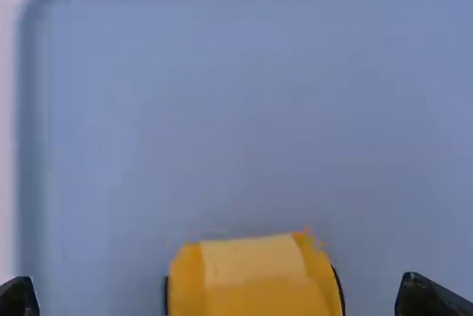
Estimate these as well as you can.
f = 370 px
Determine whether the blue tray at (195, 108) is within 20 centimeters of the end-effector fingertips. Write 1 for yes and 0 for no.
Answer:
1
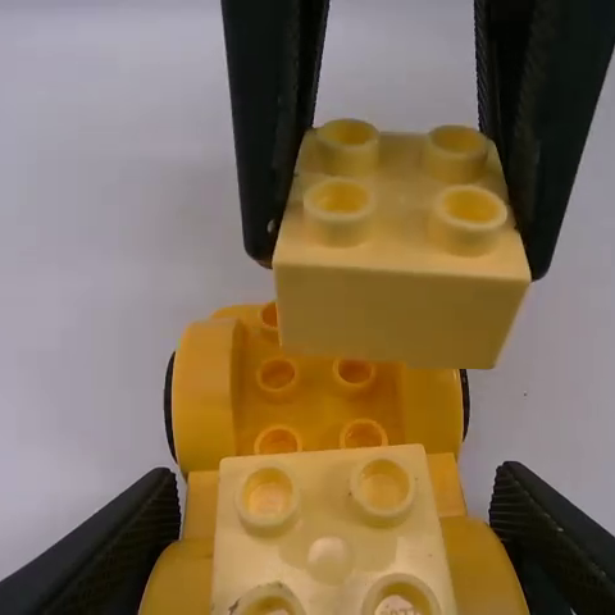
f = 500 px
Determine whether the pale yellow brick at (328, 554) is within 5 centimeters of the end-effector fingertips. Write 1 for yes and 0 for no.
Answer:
1
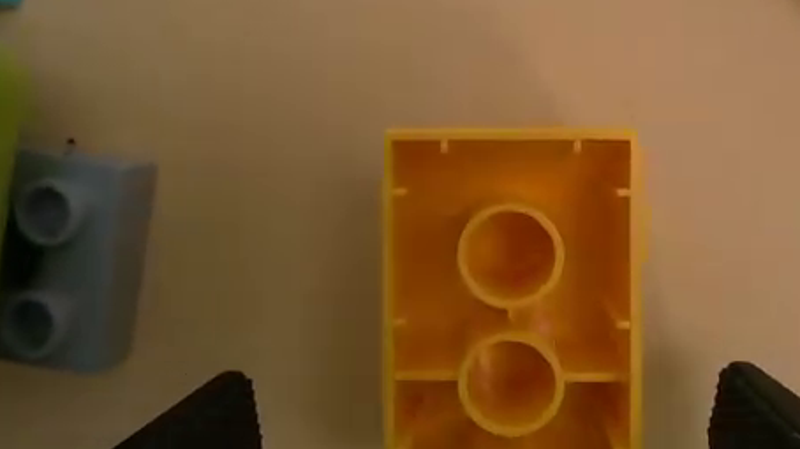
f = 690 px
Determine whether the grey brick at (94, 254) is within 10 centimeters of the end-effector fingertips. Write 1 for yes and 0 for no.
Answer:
1
